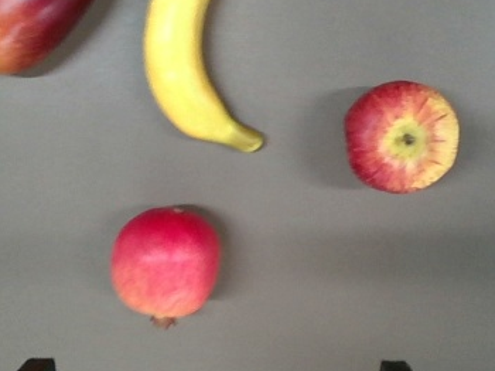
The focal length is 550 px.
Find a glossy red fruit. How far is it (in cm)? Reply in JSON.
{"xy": [167, 251], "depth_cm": 36.7}
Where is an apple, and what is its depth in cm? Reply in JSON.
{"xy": [399, 123], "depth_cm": 33.9}
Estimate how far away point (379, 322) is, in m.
0.43
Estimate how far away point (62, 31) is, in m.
0.38
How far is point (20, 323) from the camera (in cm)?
46.1
